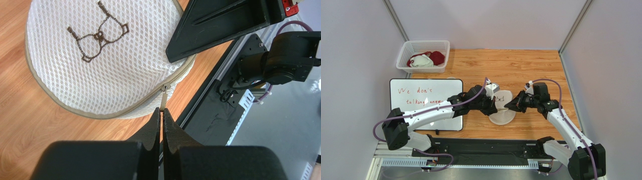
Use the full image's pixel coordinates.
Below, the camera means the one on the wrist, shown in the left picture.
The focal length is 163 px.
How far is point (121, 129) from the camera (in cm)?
28.5
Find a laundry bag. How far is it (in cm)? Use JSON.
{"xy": [102, 56], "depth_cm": 16.1}
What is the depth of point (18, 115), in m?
0.225
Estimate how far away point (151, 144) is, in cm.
7.3
